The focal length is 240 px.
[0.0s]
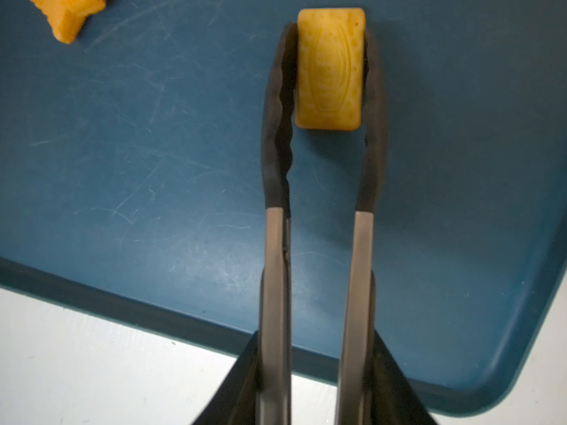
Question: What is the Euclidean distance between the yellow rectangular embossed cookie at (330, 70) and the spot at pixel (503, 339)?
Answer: 0.195 m

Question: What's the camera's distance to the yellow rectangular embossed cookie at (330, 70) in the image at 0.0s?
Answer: It's about 0.117 m away.

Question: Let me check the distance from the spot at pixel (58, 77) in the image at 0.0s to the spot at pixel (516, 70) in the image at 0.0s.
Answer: roughly 0.260 m

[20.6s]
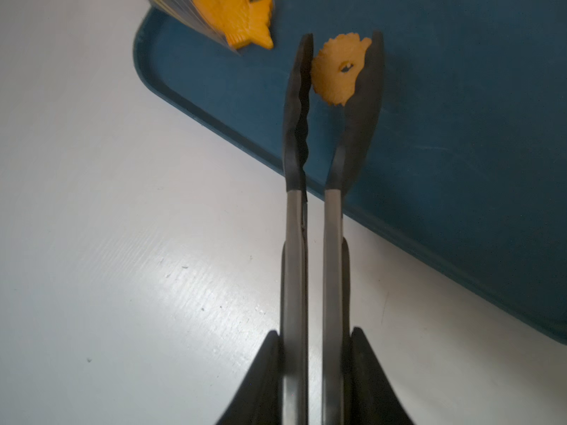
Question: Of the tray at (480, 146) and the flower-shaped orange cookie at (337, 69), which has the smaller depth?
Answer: The flower-shaped orange cookie is in front.

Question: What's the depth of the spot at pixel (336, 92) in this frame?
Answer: 0.130 m.

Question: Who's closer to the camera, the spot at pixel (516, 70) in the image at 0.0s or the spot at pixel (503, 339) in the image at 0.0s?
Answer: The spot at pixel (516, 70) in the image at 0.0s is closer.

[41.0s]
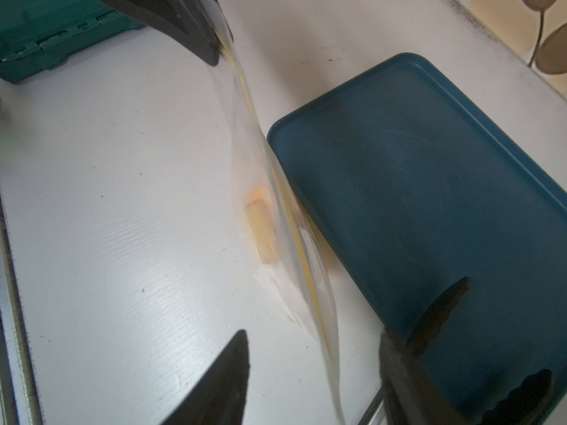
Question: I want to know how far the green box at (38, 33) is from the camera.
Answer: Depth: 0.327 m.

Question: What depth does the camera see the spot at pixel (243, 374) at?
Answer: The depth is 0.091 m.

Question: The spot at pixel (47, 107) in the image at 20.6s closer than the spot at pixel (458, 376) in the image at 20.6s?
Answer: no

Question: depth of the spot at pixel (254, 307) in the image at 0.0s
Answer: That's 0.159 m.

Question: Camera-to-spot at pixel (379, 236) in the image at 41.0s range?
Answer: About 0.254 m from the camera.

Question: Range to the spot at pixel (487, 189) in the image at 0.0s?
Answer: Depth: 0.131 m.

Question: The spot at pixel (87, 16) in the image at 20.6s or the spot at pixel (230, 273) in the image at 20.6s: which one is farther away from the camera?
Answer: It would be the spot at pixel (87, 16) in the image at 20.6s.

